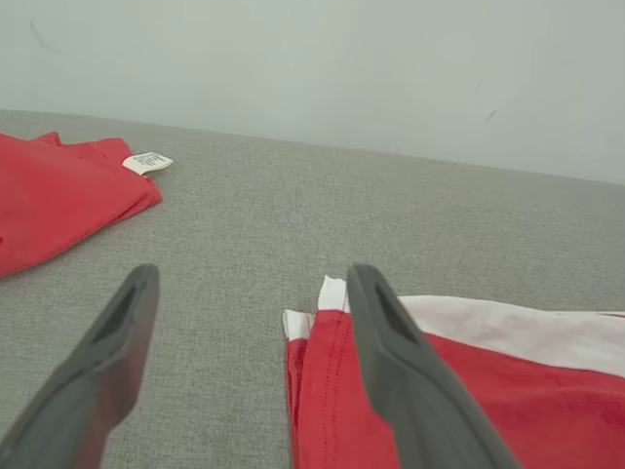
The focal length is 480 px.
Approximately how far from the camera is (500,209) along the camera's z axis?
413mm

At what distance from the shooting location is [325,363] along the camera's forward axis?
0.23 metres

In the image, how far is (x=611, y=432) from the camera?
23.9 centimetres

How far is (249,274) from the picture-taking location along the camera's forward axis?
28.4 cm

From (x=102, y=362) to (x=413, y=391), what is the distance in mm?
51

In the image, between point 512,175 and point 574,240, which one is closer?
point 574,240

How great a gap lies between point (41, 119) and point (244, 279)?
0.946 ft

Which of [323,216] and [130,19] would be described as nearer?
[323,216]

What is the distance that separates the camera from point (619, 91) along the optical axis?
0.63m

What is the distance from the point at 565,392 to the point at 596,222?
0.768 feet

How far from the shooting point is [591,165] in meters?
0.69

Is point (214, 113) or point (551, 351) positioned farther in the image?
point (214, 113)

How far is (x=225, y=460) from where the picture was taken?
20.2 centimetres

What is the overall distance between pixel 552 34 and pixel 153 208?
1.670 ft

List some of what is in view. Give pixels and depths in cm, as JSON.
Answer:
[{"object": "white label", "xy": [147, 162], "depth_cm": 33.9}]

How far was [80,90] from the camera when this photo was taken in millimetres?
549

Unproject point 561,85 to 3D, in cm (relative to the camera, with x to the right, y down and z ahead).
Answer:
(29.9, -18.2, 61.8)

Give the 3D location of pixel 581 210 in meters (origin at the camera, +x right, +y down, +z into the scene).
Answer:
(0.233, -0.021, 0.449)
